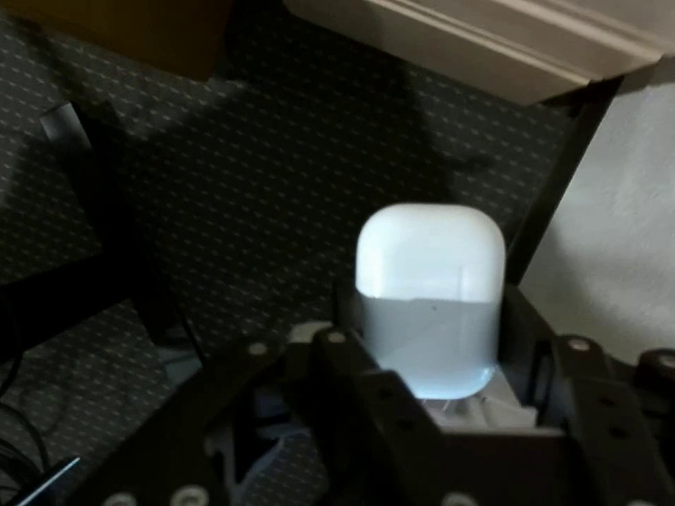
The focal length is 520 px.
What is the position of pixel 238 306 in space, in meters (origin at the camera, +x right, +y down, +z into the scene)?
(-0.197, 0.107, 1.029)

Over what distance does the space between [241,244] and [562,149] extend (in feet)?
2.02

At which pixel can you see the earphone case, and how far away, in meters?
(429, 253), 0.150 meters

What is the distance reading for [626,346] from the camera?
20.29 inches

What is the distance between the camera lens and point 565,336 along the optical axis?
0.13 meters

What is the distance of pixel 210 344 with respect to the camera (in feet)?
3.44

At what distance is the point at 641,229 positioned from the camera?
1.883 ft

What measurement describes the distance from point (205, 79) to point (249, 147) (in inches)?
6.22

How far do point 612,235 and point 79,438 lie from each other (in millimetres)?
1100

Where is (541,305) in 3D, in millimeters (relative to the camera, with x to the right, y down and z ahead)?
(307, 79, 778)

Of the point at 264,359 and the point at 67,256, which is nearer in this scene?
the point at 264,359

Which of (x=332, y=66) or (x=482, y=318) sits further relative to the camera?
(x=332, y=66)

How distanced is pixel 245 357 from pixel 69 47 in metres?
1.04

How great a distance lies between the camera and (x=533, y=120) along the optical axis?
0.90 meters

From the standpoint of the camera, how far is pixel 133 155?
986 mm

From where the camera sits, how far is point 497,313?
0.15m

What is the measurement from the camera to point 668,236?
20.30 inches

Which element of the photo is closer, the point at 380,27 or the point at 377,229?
the point at 377,229
